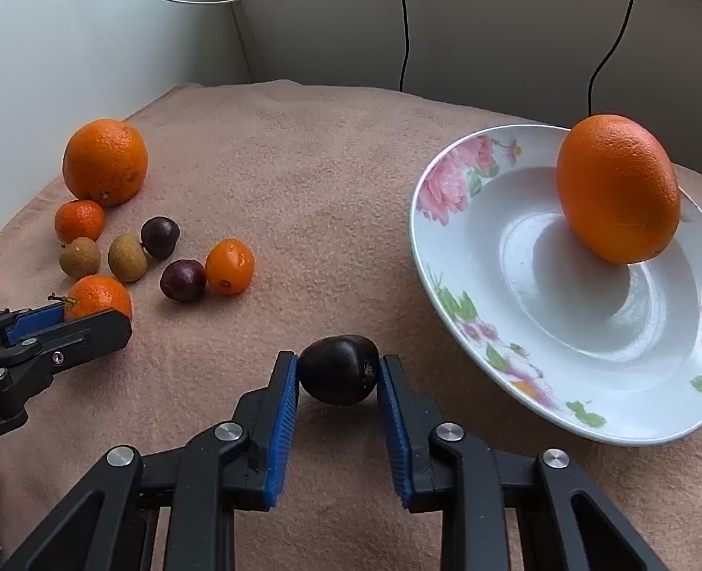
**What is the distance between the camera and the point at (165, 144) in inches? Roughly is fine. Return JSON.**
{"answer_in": 11}

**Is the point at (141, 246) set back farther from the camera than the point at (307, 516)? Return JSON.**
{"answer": true}

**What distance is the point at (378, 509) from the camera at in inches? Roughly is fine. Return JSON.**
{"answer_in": 4}

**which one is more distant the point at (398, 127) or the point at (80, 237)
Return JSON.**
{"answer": "point at (398, 127)"}

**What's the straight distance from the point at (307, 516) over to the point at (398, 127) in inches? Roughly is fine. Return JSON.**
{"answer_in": 10}

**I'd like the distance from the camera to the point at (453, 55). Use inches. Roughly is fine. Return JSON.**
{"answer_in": 13}

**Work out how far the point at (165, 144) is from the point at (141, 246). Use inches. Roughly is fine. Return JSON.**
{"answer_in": 6}

